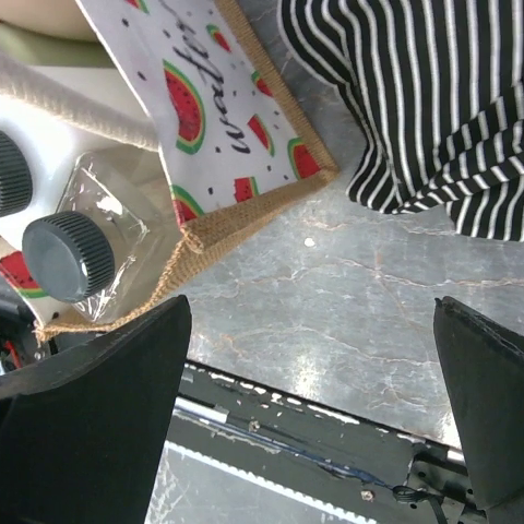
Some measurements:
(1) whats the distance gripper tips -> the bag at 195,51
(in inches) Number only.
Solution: 6.2
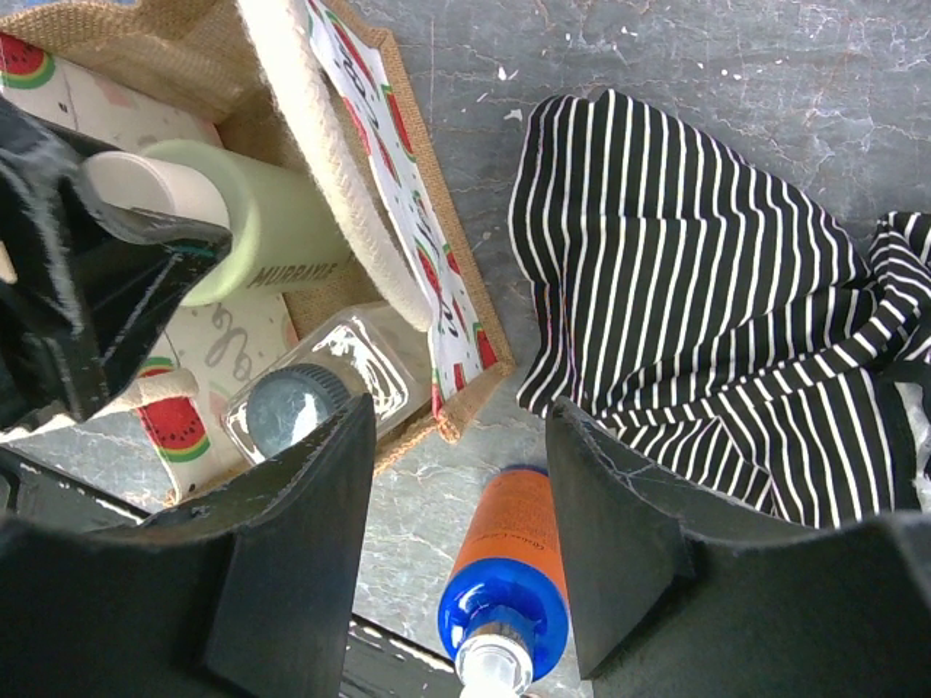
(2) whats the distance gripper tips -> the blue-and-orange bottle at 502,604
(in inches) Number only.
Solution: 4.8
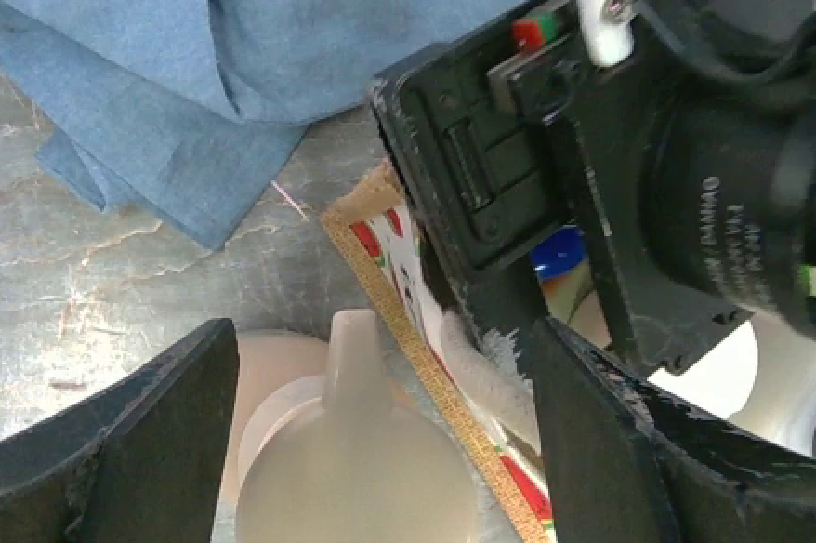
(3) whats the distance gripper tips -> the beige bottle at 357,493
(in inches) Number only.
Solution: 1.2
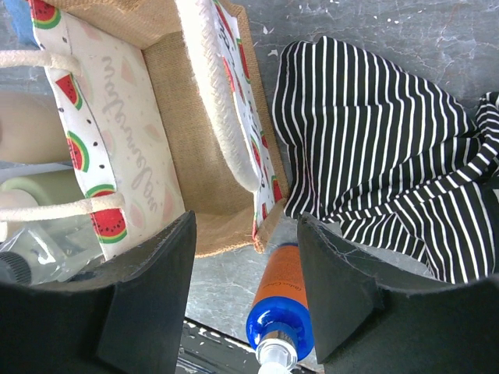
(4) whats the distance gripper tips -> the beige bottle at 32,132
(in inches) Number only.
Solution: 9.4
